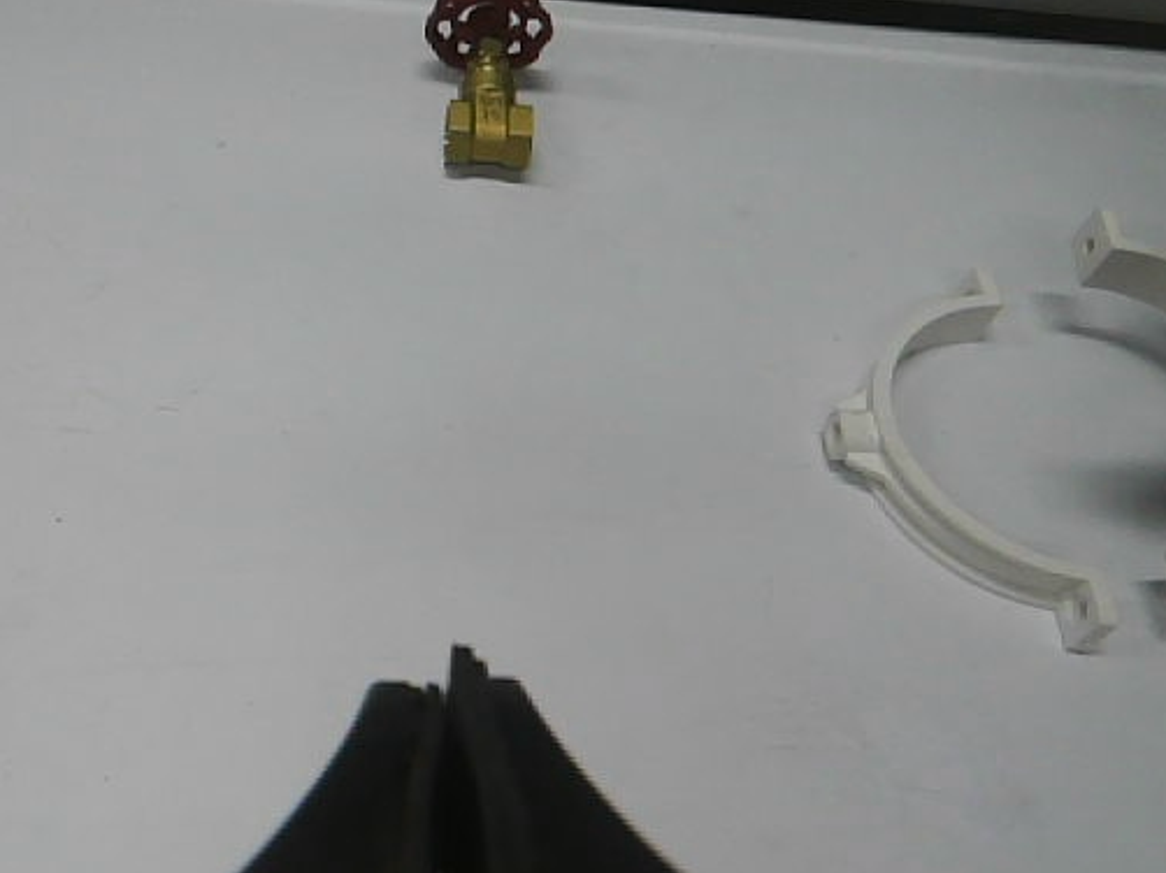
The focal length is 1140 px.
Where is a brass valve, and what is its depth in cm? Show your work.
Pixel: (488, 128)
Endpoints: (455, 99), (529, 105)
Size in pixels = sqrt((529 - 455)^2 + (105 - 99)^2) = 74 px
Physical size: about 2.9 cm
Distance = focal length * physical size / size in pixels = 1140 * 2.9 / 74 = 44.7 cm
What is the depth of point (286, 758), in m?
0.321
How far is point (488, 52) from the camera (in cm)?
46.7
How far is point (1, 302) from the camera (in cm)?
40.1
